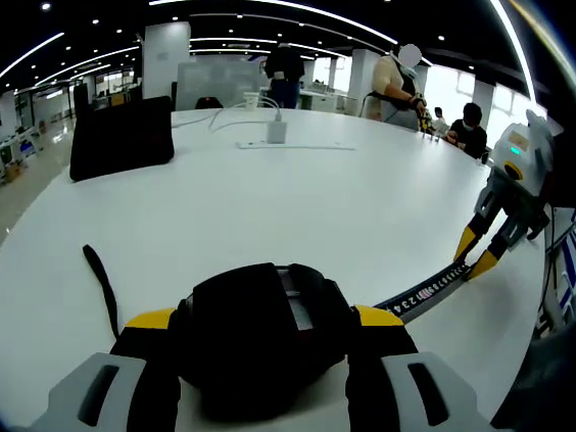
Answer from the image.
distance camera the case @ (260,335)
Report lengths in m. Around 0.064 m.
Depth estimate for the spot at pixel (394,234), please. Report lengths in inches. Around 10.3 in.
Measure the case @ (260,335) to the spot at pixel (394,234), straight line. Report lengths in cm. Around 24.9 cm.
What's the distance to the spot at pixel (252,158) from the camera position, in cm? Around 40.6 cm.
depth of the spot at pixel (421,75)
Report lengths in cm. Around 417.2 cm.
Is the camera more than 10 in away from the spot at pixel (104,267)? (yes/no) No.
